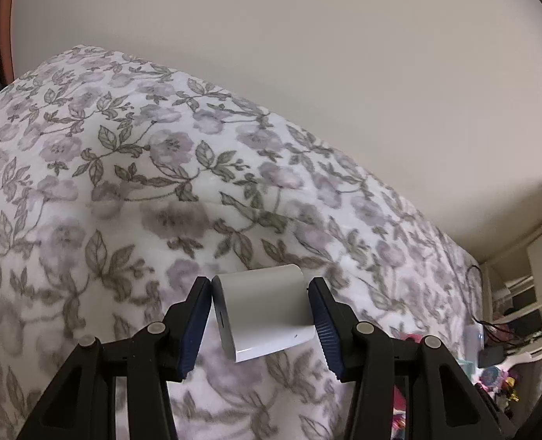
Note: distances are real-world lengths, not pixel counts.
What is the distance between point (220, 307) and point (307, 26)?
417mm

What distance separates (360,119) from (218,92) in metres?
0.262

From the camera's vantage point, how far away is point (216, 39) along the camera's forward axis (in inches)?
13.60

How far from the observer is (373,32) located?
0.270m

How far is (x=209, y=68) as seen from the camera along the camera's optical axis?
392 mm

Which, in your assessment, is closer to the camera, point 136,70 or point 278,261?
point 278,261

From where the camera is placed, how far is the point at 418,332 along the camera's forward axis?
288 mm

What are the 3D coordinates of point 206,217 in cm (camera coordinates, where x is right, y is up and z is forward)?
(-7.0, 0.3, 25.5)

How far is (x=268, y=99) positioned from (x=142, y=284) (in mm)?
375

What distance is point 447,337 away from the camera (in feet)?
1.011

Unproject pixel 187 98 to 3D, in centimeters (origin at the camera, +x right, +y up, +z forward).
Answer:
(-14.0, 20.8, 35.2)

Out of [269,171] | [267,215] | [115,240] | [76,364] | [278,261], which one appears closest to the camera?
[76,364]

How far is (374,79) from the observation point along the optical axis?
12.93 inches

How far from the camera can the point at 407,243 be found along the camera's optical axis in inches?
14.61

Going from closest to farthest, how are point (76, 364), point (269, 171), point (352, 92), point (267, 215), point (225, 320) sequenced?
point (76, 364)
point (225, 320)
point (267, 215)
point (269, 171)
point (352, 92)

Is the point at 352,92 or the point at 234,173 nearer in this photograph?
the point at 234,173

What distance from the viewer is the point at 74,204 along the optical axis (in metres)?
0.198

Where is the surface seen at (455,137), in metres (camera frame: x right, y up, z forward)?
(0.355, 0.158, 0.338)

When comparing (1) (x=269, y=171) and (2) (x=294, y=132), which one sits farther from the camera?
(2) (x=294, y=132)

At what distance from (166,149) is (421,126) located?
42.8 cm

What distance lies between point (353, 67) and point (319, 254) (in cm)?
31.2

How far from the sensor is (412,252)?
366 millimetres

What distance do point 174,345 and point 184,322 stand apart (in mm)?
11
